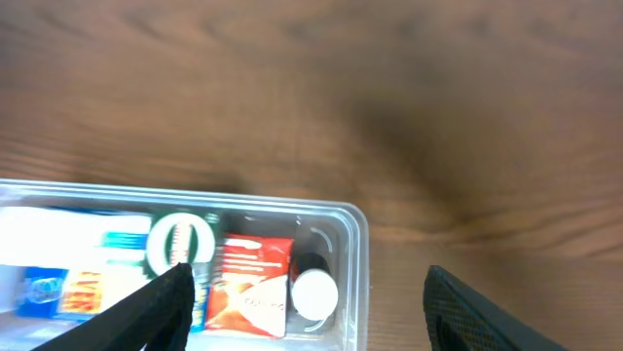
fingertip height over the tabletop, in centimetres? ~24.1 cm.
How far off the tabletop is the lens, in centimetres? ~34.1 cm.
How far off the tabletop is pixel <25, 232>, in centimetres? ~5.8 cm.
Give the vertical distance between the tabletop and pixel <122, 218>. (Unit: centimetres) ~6.0 cm.
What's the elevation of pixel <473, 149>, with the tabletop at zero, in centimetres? ~0.0 cm.
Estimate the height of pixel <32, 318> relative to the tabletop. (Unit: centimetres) ~2.9 cm.
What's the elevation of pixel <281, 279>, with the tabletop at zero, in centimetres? ~4.1 cm.
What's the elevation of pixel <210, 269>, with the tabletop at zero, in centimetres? ~5.9 cm.
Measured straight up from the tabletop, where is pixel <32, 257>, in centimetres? ~5.5 cm.
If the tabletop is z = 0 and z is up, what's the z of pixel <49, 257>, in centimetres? ~5.7 cm.
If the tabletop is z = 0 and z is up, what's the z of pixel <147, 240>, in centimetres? ~5.9 cm.
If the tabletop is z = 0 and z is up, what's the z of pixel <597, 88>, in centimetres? ~0.0 cm.
